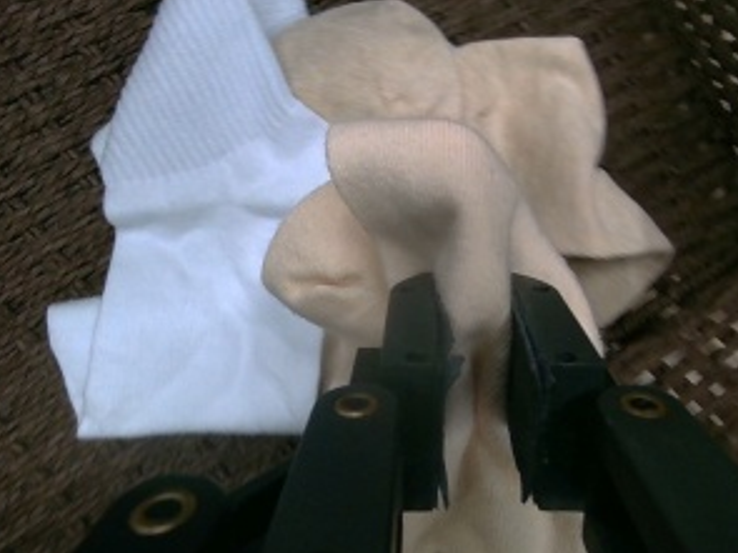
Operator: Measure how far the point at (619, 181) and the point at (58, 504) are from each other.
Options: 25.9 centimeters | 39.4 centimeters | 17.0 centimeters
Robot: 25.9 centimeters
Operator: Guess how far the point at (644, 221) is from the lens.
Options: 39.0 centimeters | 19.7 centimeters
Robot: 19.7 centimeters
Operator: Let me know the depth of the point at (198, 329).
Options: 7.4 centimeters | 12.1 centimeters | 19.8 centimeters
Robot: 19.8 centimeters
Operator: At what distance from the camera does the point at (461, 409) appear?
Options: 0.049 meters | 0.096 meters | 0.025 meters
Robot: 0.096 meters
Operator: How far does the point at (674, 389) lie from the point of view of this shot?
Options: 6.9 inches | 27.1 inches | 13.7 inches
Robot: 6.9 inches
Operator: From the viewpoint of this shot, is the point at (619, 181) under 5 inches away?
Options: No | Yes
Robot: No
